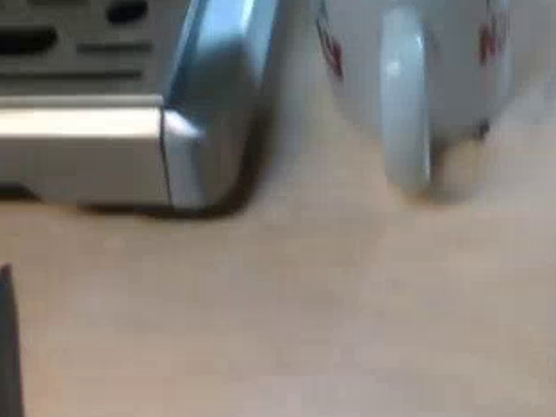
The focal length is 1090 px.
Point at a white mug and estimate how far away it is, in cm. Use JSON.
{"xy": [408, 0], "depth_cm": 40.0}
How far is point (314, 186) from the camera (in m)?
0.461
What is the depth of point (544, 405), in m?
0.378
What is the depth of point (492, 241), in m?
0.427
